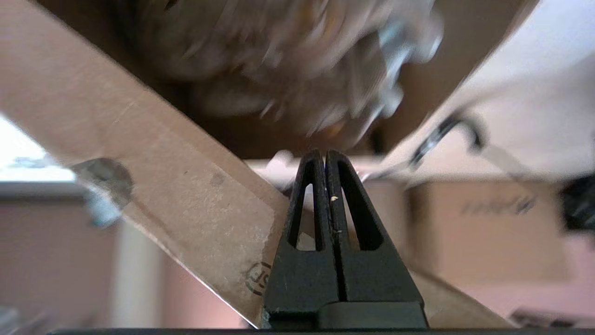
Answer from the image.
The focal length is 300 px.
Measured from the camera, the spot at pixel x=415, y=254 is 117.4 cm away.
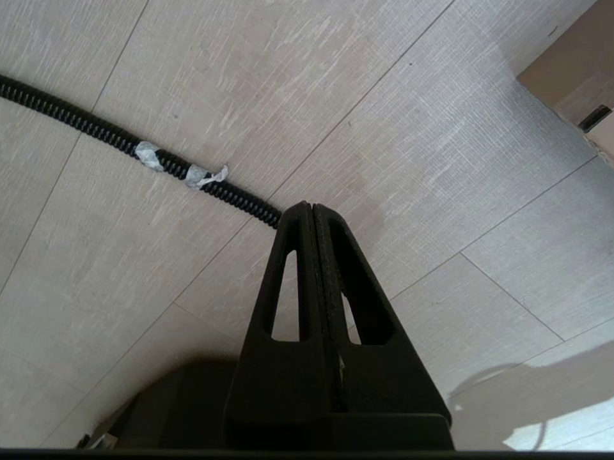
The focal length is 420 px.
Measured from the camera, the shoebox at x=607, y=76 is 28.6 cm away.
